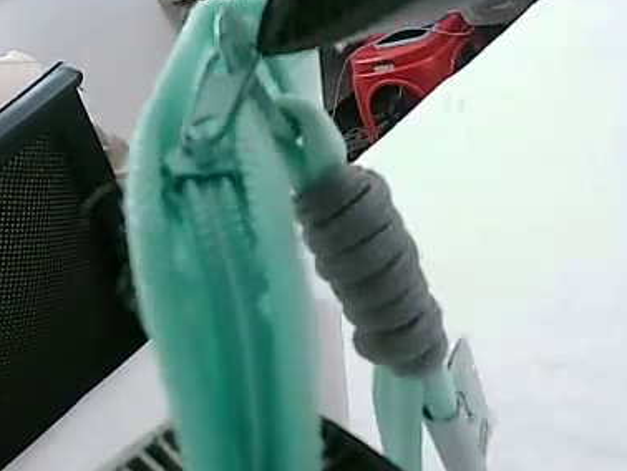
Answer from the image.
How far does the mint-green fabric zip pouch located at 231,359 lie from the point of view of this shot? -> From the viewpoint of this photo, the mint-green fabric zip pouch located at 231,359 is 0.098m away.
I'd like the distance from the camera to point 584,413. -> From the viewpoint of this photo, point 584,413 is 0.281m away.
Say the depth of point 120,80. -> Point 120,80 sits 2.625m from the camera.
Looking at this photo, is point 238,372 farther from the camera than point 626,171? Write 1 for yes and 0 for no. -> 0
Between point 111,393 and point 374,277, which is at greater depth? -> Of point 111,393 and point 374,277, the one sitting further away is point 111,393.
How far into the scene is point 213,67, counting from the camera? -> The estimated depth of point 213,67 from the camera is 0.110m.
